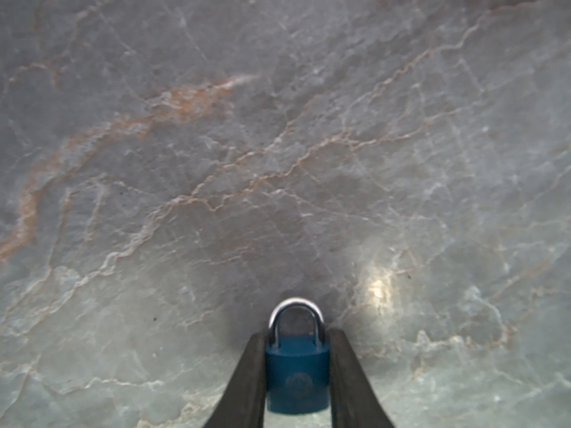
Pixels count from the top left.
Input: The blue padlock located at (297, 373) from the spot at (296, 55), distance, in inches? Answer in a sentence.
Output: It's about 4.1 inches.
Input: Report the depth value at the blue padlock located at (297, 373). Use inches. Answer in a sentence.
Output: Its depth is about 3.5 inches.
Input: does the spot at (484, 409) exceed 3 inches in distance from the camera
(Y/N)
Output: Y
Input: Next, the distance between the spot at (523, 171) and the spot at (535, 162). Use inches. Tell me briefly.
Output: approx 0.2 inches
Input: Please report the distance between the lens and the spot at (535, 162). Use inches. Answer in a sentence.
Output: That's 3.2 inches.
Input: How far into the scene is the spot at (523, 171), counting from the camera, in inches? Answer in a sentence.
Output: The spot at (523, 171) sits about 3.2 inches away.
